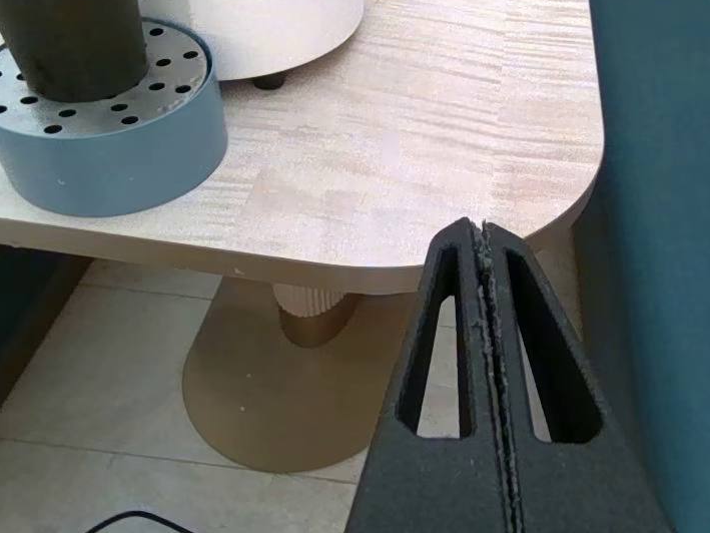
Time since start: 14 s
Determine the distance from the surface at (328, 380) to the surface at (489, 207). -> 83.5 cm
Is the surface at (308, 265) less than 69 cm from the camera? -> Yes
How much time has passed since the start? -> 14 seconds have passed since the start.
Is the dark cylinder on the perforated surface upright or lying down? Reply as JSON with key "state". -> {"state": "upright"}
Given the surface at (328, 380) and the spot near (53, 0), return the one farther from the camera. -> The surface at (328, 380)
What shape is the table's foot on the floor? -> Round and flat
The surface at (217, 155) closer than 20 cm to the lens? -> No
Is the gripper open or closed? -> Closed
